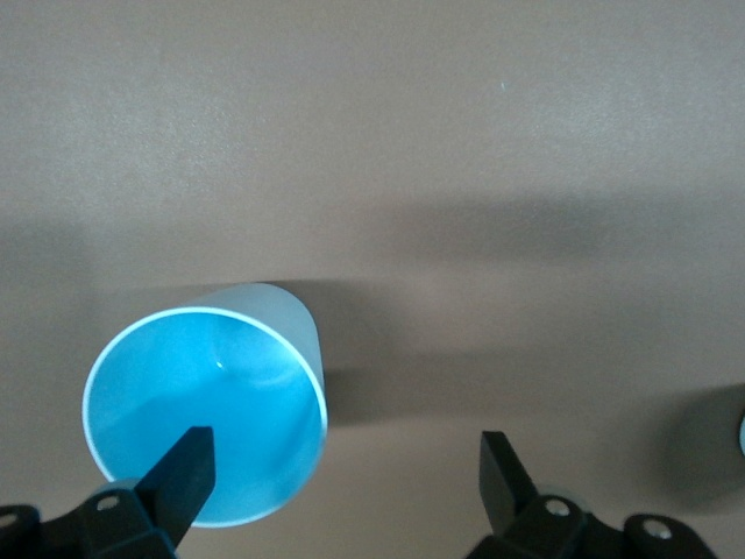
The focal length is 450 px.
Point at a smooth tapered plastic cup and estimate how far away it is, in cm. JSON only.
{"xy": [226, 361], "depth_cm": 21.9}
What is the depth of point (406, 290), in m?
0.220
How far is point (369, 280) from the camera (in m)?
0.218
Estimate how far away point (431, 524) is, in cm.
25.0
